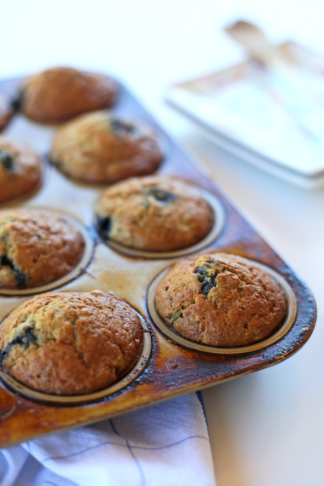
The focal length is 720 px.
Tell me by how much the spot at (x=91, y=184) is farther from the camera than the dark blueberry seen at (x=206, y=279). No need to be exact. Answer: Approx. 0.10 m.
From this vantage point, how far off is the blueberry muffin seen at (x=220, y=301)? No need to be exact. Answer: Approx. 0.36 m.
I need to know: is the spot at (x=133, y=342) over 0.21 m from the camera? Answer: Yes.
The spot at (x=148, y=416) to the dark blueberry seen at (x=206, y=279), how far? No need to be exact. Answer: Approx. 0.07 m.
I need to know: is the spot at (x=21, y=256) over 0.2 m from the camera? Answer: Yes.
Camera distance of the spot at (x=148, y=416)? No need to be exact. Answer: Approx. 0.35 m.
